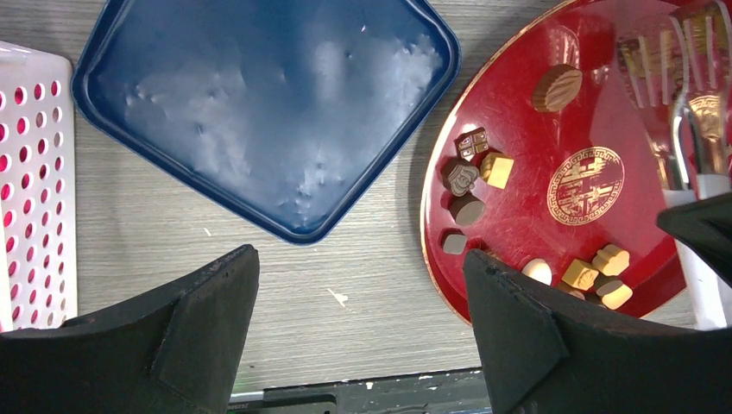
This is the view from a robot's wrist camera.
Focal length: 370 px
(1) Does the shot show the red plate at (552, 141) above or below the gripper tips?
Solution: above
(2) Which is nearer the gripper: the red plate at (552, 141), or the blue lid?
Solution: the blue lid
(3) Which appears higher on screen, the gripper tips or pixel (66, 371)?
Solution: the gripper tips
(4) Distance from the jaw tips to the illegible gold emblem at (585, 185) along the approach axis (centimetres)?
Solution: 13.5 cm
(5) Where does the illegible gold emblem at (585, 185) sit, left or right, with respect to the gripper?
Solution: right
